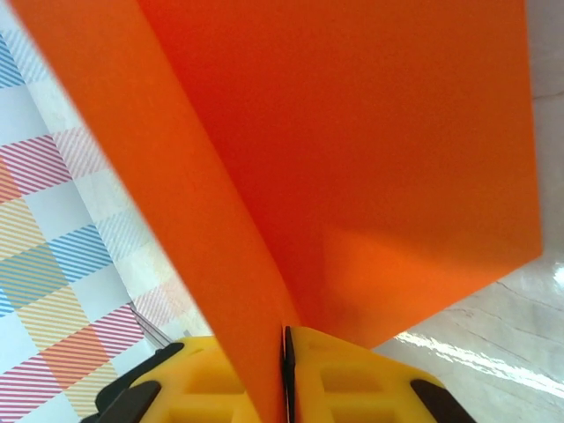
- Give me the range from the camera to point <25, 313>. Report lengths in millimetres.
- 589 millimetres
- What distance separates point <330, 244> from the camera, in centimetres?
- 10.1 centimetres
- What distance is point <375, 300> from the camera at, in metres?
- 0.108 metres
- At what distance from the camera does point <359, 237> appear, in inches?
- 3.9 inches
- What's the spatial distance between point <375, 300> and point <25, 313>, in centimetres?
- 68.3 centimetres
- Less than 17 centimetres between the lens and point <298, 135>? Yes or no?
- Yes
